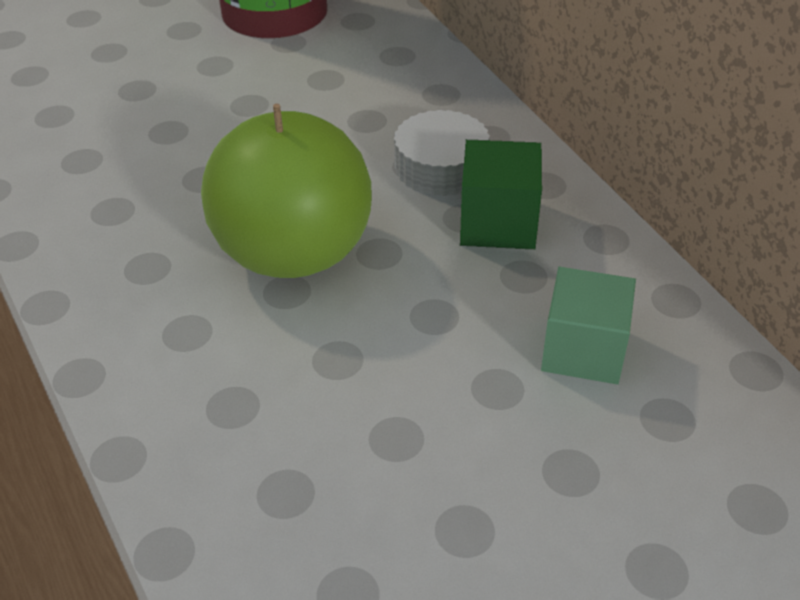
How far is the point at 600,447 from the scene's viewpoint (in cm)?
30.9

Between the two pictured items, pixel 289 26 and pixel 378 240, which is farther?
pixel 289 26

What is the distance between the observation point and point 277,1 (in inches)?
18.71

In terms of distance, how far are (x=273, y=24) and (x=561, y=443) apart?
27.6 cm

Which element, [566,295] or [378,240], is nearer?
[566,295]

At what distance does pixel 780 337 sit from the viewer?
334 mm

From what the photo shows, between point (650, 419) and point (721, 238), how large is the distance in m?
0.074

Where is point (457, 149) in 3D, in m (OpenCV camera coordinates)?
(0.023, -0.061, 0.396)

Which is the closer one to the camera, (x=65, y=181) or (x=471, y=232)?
(x=471, y=232)

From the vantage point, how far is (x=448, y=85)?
0.457 meters

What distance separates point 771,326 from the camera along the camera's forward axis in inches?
13.23

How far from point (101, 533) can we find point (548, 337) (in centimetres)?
88.9

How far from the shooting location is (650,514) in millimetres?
292

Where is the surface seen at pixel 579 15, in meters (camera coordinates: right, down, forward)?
(0.070, -0.111, 0.382)

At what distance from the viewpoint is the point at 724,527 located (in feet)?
0.946

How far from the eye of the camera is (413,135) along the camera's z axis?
1.324 ft

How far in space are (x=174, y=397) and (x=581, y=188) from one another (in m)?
0.185
